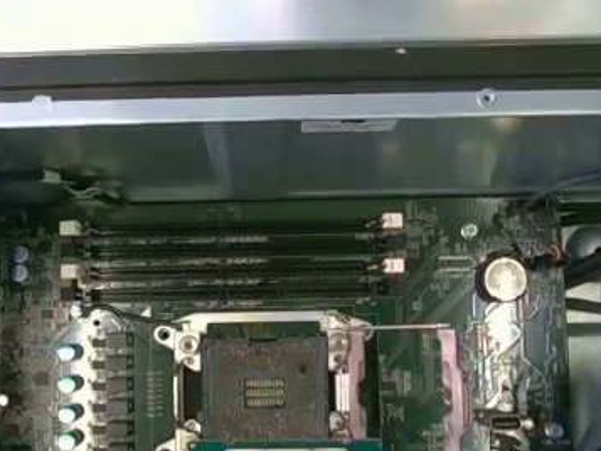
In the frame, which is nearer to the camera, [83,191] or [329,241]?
[83,191]

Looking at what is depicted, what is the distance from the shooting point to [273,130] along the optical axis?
221 mm

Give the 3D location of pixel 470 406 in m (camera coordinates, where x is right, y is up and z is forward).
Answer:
(0.079, -0.085, 0.314)

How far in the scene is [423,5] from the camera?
358mm

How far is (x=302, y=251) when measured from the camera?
0.319 metres

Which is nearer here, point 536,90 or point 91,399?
point 536,90

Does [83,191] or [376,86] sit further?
[83,191]

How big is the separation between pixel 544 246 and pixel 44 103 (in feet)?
0.799

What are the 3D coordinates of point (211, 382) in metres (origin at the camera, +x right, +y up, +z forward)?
(-0.042, -0.073, 0.305)

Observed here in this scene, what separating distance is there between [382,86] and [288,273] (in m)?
0.153

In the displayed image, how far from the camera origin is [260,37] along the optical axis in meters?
0.348

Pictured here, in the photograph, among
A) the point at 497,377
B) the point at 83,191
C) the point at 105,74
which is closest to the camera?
the point at 105,74

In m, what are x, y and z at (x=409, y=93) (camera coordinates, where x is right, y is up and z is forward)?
(0.028, 0.034, 0.178)

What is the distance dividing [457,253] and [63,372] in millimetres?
195

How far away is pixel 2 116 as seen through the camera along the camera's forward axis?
17.1 cm

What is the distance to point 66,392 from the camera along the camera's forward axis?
0.972ft

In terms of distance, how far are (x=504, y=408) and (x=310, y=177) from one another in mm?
142

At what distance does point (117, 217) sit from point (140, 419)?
3.81 inches

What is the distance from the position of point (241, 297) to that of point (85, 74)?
16.2 centimetres

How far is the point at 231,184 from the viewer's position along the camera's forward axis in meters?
0.293

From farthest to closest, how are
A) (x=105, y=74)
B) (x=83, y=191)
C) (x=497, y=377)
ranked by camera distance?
(x=497, y=377), (x=83, y=191), (x=105, y=74)

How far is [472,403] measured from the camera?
0.314m

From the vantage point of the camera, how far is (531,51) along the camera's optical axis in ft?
0.595
